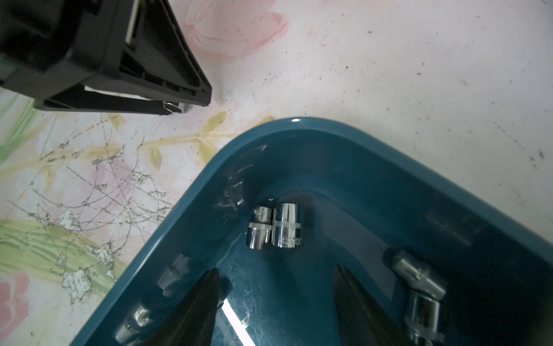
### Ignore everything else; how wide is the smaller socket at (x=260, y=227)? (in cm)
1.5cm

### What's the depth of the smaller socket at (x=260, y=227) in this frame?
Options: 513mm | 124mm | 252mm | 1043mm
124mm

